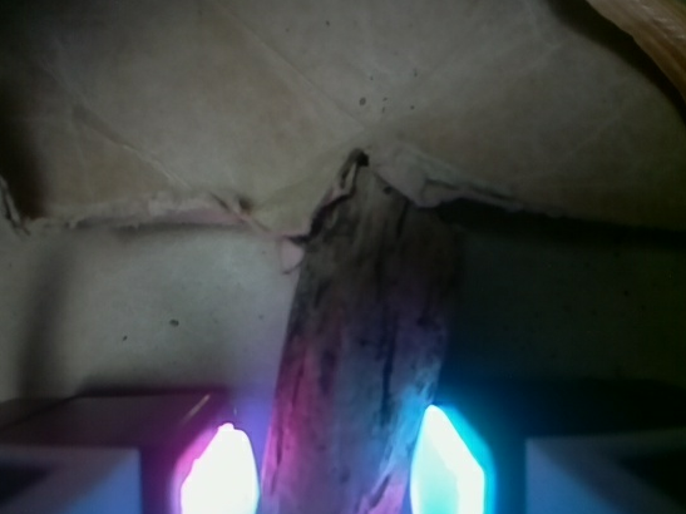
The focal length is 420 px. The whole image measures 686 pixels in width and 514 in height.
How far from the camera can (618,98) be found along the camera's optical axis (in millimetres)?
66

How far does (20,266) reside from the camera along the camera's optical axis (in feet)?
0.21

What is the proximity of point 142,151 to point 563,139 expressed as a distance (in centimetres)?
6.4

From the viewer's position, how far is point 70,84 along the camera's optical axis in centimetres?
6.2

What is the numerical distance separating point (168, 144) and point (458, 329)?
0.172 feet

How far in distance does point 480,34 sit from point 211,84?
0.04 metres

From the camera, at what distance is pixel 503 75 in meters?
0.07

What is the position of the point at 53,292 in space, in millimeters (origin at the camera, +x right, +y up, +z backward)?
(-48, -6, -64)

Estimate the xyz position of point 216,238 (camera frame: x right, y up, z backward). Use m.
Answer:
(-0.020, 0.003, -0.066)

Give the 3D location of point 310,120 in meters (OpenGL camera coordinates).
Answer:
(-0.005, 0.022, -0.066)

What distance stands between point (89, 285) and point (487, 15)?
0.08 m

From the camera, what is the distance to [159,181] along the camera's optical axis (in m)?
0.06

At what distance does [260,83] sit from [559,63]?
0.159 feet

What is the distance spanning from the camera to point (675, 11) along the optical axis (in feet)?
0.22

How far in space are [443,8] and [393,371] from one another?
2.37 inches

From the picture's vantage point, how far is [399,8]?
0.231 ft

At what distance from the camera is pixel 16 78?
2.36 inches

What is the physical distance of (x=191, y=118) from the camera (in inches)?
2.50
